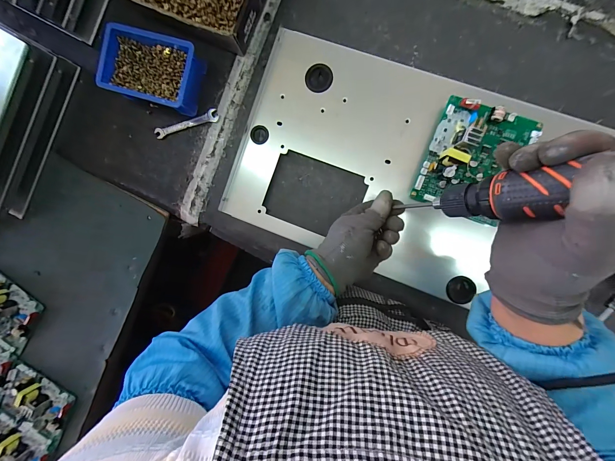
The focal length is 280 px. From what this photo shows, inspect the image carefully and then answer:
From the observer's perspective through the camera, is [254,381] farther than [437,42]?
No

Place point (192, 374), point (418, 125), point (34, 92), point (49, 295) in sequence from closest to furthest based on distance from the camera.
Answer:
point (192, 374)
point (418, 125)
point (34, 92)
point (49, 295)

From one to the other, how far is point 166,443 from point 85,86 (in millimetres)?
607

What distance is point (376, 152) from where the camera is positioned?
0.433 meters

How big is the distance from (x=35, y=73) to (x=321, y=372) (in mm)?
660

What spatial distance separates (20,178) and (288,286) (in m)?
0.565

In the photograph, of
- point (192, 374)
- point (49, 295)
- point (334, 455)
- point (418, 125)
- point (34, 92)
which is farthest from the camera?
point (49, 295)

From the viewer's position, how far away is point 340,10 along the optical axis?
44.5 centimetres

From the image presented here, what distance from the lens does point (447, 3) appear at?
1.384 feet

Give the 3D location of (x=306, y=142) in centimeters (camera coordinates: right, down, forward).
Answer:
(-0.1, -14.3, 45.1)

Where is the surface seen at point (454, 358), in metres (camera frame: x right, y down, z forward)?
(0.117, 0.103, 0.223)

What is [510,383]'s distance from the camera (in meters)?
0.211

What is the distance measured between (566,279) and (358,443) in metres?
0.173

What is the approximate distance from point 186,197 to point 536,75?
58.5cm

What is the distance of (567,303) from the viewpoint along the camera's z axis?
0.674 feet

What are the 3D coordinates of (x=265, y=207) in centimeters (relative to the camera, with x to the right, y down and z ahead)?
(-6.9, -3.8, 46.3)

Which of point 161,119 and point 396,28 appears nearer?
point 396,28

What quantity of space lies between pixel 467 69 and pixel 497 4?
4.03 inches

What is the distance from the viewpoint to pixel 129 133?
50.5 centimetres

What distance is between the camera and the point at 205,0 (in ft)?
1.471

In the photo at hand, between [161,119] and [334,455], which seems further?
[161,119]

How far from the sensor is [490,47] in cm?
42.1

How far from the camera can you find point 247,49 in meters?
0.469
